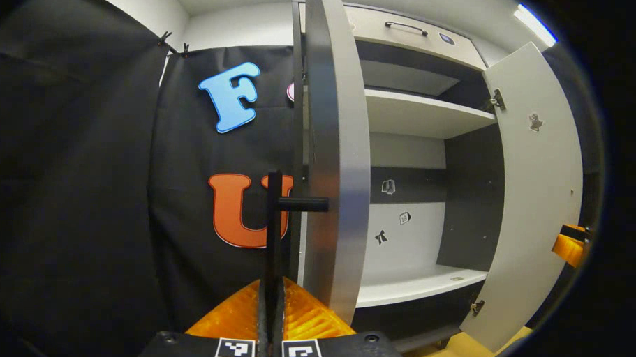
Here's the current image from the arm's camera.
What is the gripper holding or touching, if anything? A black door handle, it appears
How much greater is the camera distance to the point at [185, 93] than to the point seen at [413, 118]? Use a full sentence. From the viewpoint, the point at [185, 93] is farther than the point seen at [413, 118] by approximately 0.235 m.
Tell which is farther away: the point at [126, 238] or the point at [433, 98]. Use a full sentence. Comparing how far the point at [126, 238] and the point at [433, 98] are from the camera, the farther is the point at [433, 98].
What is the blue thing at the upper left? A letter F
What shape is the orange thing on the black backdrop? It is shaped like the letter U.
